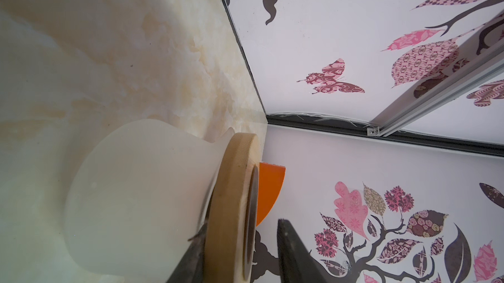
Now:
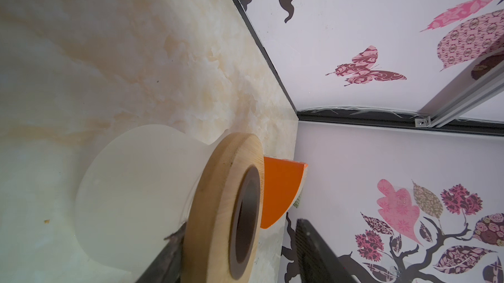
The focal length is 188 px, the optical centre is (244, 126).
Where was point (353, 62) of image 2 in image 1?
[322, 72]
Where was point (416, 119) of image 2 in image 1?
[368, 128]
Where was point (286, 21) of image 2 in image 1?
[267, 23]
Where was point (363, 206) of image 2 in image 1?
[322, 207]
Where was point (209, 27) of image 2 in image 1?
[193, 13]
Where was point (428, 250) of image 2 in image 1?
[373, 244]
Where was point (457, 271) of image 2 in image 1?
[394, 261]
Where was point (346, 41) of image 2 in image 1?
[319, 51]
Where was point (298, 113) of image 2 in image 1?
[267, 116]
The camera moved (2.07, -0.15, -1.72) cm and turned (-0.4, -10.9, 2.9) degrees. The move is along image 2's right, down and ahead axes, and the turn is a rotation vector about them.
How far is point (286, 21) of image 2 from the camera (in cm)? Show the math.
Same point in image 1: (267, 23)
Lens distortion: small, but non-square pixels can throw off triangulation
Depth ≈ 36.2 cm
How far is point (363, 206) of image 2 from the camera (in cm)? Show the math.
Same point in image 1: (322, 207)
Lens distortion: small, but non-square pixels can throw off triangulation
Depth ≈ 64.8 cm
